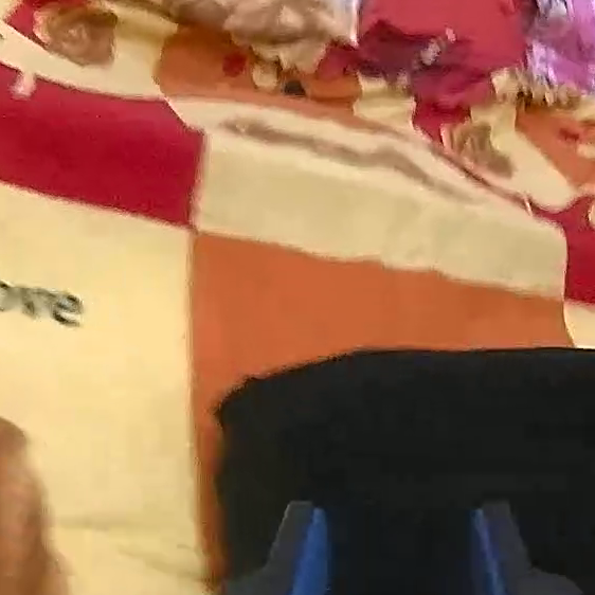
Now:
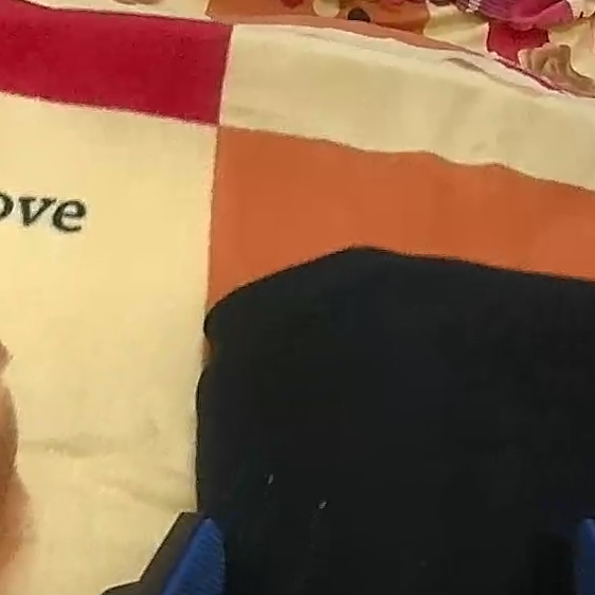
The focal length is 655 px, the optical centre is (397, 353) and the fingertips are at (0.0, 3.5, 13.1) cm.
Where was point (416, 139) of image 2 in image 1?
[364, 244]
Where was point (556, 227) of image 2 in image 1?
[481, 323]
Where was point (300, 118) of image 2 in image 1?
[264, 222]
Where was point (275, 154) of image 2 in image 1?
[245, 258]
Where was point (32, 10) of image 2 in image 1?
[9, 81]
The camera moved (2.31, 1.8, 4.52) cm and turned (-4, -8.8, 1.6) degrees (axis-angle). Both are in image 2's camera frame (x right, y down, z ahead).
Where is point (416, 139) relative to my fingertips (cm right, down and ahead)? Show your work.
In image 1: (364, 244)
Lens distortion: too large to triangulate
Depth ≈ 29.0 cm
Right of the camera ≈ 0.9 cm
Down from the camera ≈ -9.9 cm
Offset = (right, down, depth) - fingertips = (0.9, -9.9, 29.0) - (0.0, 3.5, 13.1) = (0.9, -13.4, 15.9) cm
Between the fingers? no
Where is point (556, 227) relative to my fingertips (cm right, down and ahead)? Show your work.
In image 1: (481, 323)
Lens distortion: too large to triangulate
Depth ≈ 30.7 cm
Right of the camera ≈ 7.7 cm
Down from the camera ≈ -6.2 cm
Offset = (right, down, depth) - fingertips = (7.7, -6.2, 30.7) - (0.0, 3.5, 13.1) = (7.7, -9.7, 17.6) cm
Between the fingers? no
